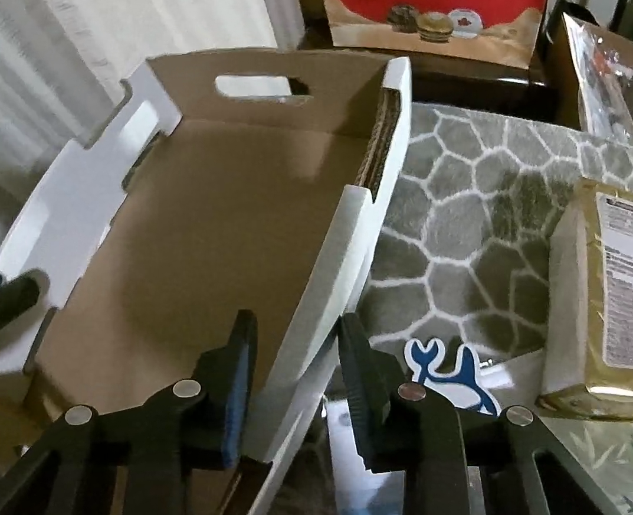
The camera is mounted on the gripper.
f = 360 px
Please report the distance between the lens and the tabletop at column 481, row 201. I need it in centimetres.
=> That's 18.7 cm.
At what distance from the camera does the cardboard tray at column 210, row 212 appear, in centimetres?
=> About 20.5 cm from the camera.
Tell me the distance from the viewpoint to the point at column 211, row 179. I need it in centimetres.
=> Estimated at 21.5 cm.
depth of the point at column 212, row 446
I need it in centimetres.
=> I'd estimate 6.7 cm.
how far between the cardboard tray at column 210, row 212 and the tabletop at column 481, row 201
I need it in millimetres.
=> 155 mm
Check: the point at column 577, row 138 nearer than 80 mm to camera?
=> No
